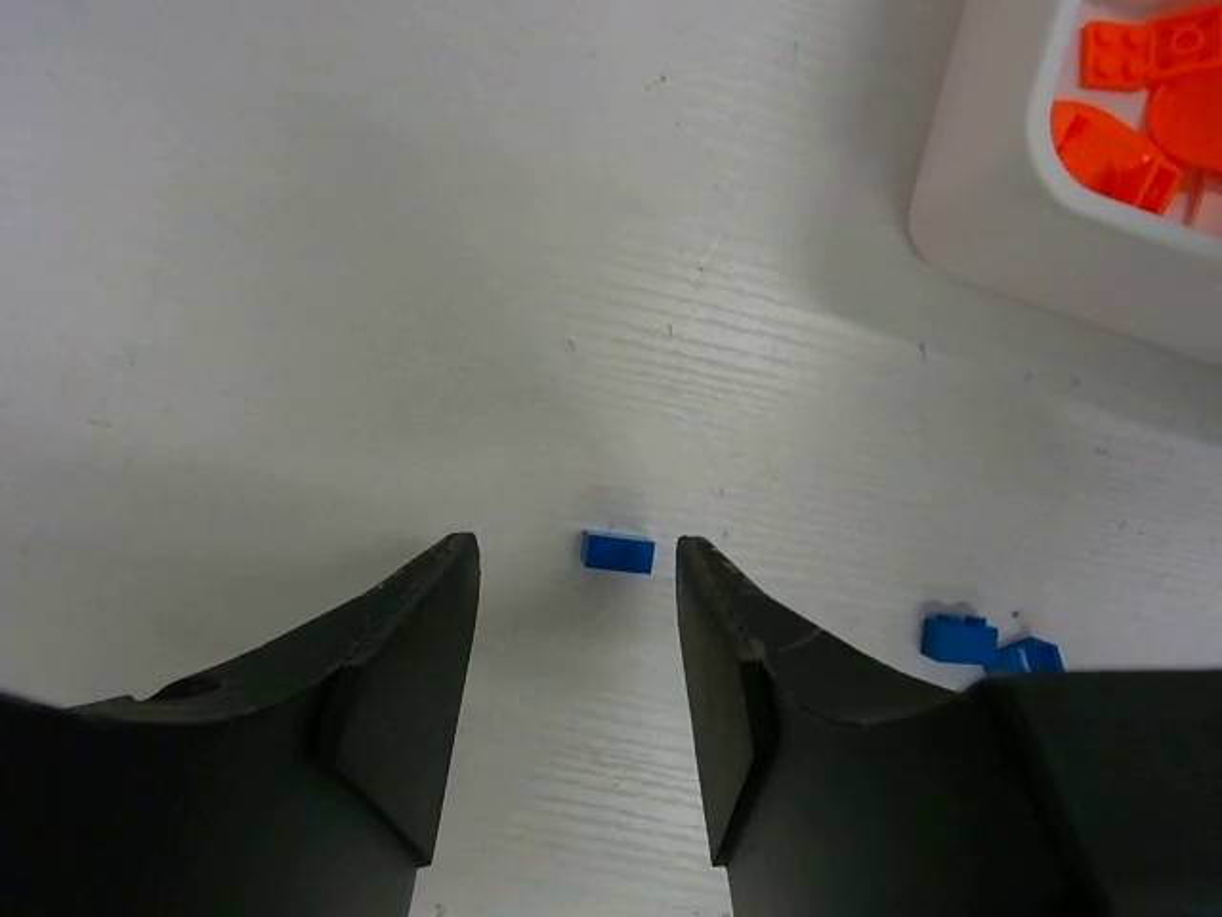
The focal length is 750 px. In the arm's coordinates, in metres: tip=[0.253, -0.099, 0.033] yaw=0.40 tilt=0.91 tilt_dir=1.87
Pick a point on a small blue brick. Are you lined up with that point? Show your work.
Small blue brick: at (604, 553)
Where the gripper would land if lowered straight down: (576, 539)
Gap right in the picture ~ 0.006 m
Gap up in the picture ~ -0.003 m
Picture right, in the arm's axes = (cos(yaw), sin(yaw)) = (cos(0.40), sin(0.40)) = (0.921, 0.389)
Picture up, in the arm's axes = (-sin(yaw), cos(yaw)) = (-0.389, 0.921)
Move = gap right * picture right + gap up * picture up = 0.006 * (0.921, 0.389) + (-0.003) * (-0.389, 0.921) = (0.007, 0.000) m
Goal = tip + move = (0.253, -0.099) + (0.007, 0.000) = (0.260, -0.099) m
Length of the move = sqrt(0.007**2 + 0.000**2) = 0.007 m
Lined up (within 0.02 m)? 0.007 < 0.02, so yes
